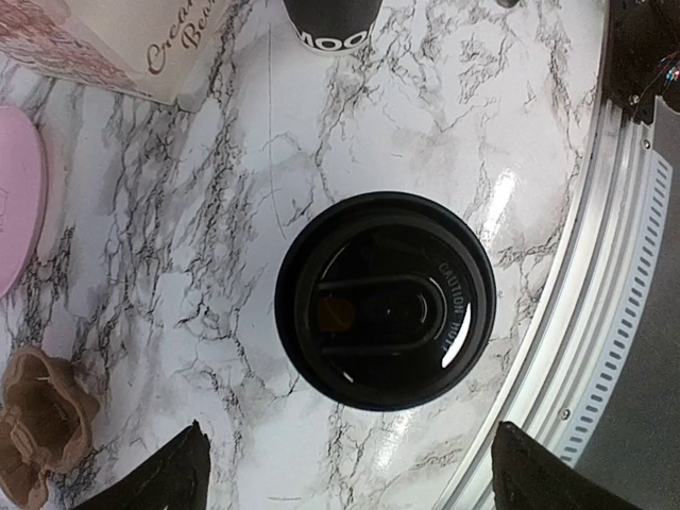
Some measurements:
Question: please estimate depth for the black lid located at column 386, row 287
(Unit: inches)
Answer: 5 in

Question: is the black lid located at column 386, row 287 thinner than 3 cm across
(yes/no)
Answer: No

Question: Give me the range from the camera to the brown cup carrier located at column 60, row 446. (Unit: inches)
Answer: 9 in

